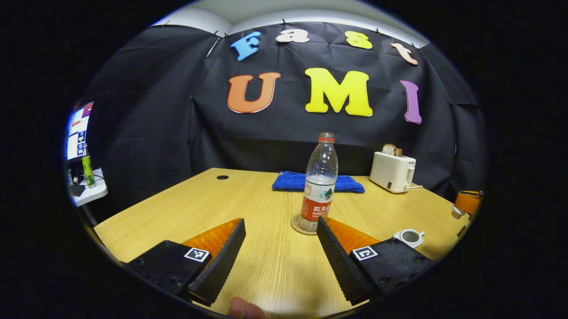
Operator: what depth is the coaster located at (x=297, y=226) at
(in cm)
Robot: 26.3cm
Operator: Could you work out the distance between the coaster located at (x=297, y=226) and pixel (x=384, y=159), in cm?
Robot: 45.8cm
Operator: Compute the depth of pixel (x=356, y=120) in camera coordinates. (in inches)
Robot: 22.4in
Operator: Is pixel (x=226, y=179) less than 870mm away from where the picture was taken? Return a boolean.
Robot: true
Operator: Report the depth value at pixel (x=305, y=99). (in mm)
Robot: 594mm
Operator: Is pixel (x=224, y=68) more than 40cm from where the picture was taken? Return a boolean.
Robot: true
